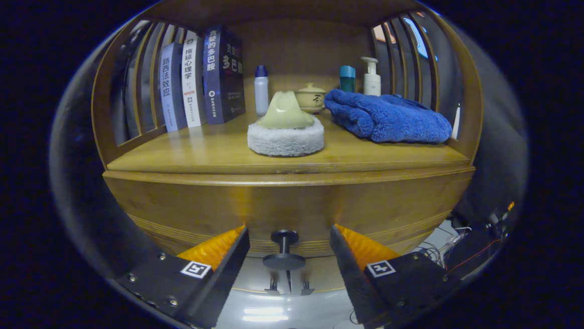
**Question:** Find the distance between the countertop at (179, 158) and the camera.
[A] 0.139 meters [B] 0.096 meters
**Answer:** [A]

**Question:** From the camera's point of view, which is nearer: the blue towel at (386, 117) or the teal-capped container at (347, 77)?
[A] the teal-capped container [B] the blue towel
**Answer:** [B]

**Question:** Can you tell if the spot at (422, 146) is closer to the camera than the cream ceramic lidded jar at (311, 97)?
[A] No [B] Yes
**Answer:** [B]

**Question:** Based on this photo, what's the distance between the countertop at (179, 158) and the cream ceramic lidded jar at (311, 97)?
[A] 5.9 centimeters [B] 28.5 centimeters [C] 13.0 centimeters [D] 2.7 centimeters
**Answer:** [B]

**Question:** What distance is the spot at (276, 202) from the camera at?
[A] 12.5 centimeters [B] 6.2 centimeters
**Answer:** [A]

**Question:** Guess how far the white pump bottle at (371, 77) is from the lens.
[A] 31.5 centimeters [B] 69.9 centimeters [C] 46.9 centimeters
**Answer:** [A]

